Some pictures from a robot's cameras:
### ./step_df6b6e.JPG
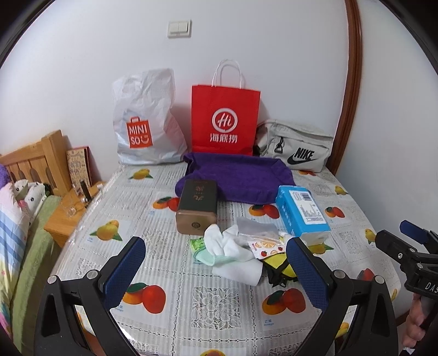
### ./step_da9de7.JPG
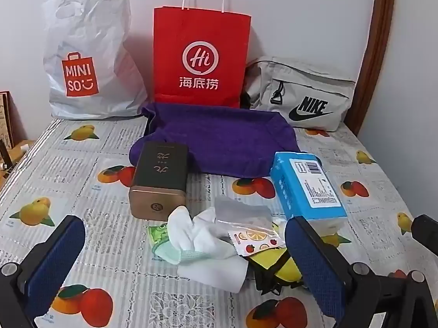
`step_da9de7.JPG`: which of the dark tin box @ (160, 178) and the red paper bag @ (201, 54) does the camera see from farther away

the red paper bag

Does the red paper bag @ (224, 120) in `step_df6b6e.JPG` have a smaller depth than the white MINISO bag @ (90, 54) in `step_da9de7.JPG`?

no

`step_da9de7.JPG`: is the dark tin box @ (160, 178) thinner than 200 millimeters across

yes

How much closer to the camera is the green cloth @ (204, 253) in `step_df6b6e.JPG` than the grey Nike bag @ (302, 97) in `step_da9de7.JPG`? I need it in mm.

299 millimeters

